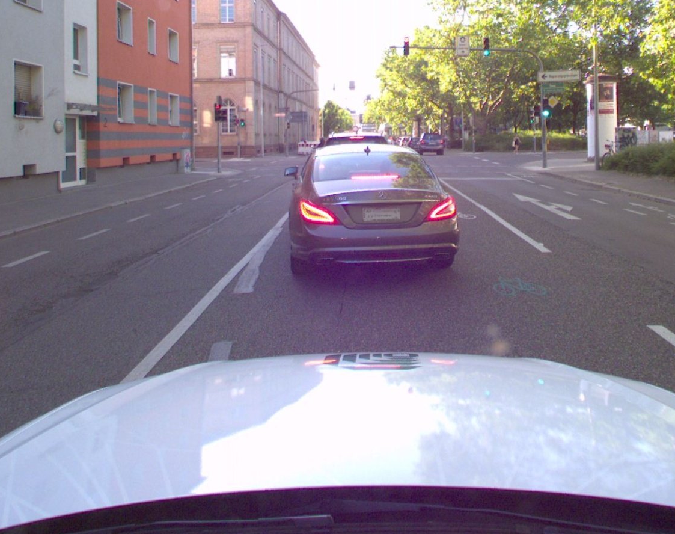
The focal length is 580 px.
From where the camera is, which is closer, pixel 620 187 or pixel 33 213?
pixel 33 213

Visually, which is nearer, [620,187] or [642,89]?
[620,187]

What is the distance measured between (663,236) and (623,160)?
491 inches

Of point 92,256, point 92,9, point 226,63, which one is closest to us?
point 92,256

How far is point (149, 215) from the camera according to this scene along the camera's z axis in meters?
12.5

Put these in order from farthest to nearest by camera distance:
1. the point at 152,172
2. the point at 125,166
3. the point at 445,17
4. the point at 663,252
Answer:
the point at 445,17
the point at 152,172
the point at 125,166
the point at 663,252

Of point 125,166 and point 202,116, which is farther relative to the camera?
point 202,116

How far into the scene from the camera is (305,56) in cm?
7309

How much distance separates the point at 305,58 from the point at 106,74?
59.2m

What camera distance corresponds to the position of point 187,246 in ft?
28.7

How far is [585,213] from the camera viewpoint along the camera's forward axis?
11195 millimetres

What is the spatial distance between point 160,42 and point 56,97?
27.5 ft

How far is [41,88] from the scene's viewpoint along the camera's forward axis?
14.9m

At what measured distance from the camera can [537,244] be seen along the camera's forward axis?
8075 millimetres

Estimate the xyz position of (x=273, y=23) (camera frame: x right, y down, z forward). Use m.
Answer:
(-6.07, -22.06, 50.85)

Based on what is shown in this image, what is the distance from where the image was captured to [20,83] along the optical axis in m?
14.5

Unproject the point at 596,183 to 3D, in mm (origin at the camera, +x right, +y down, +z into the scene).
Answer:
(7890, -2490, 17348)

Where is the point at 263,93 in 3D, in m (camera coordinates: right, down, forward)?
(-6.25, -14.25, 47.17)

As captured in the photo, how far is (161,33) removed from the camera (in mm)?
22701

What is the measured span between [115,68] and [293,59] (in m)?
45.4

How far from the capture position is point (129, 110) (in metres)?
20.6

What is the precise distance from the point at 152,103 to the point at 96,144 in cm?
509

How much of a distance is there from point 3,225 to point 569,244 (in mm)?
9809
